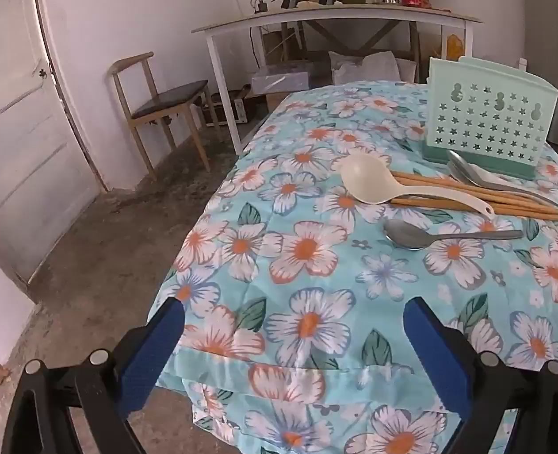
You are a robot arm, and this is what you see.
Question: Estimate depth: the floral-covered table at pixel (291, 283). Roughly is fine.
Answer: 0.21 m

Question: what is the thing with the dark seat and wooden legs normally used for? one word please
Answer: sitting

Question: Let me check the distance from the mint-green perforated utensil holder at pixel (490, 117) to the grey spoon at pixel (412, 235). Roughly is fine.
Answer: 0.20 m

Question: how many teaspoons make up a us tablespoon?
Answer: there are three teaspoons in a us tablespoon.

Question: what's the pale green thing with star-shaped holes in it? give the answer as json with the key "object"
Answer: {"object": "plastic basket"}

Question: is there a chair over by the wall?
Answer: yes, there's a chair by the wall on the left.

